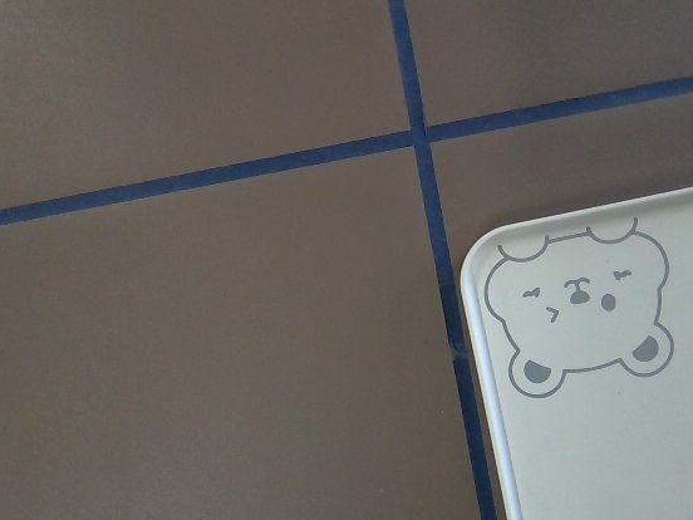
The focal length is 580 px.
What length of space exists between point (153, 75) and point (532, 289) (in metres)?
0.270

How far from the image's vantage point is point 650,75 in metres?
0.354

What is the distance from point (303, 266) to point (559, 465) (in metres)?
0.203

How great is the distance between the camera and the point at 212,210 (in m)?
0.369

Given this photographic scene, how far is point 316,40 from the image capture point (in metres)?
0.362

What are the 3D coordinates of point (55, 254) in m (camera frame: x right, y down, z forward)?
(-0.185, -0.004, 0.374)

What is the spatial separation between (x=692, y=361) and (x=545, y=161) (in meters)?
0.154

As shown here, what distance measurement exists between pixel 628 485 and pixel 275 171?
0.296 metres

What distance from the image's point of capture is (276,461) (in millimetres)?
373

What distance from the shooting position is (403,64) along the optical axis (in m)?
0.360

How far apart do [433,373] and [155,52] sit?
0.265m

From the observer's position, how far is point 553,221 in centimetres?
35.7

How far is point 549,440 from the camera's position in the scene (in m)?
0.362

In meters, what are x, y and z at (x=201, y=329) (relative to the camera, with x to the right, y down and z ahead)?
(-0.092, 0.044, 0.372)

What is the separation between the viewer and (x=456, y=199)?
0.362 meters

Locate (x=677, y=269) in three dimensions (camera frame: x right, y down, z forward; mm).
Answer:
(203, 6, 355)

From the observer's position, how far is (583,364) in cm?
36.0

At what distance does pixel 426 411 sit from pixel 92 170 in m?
0.260
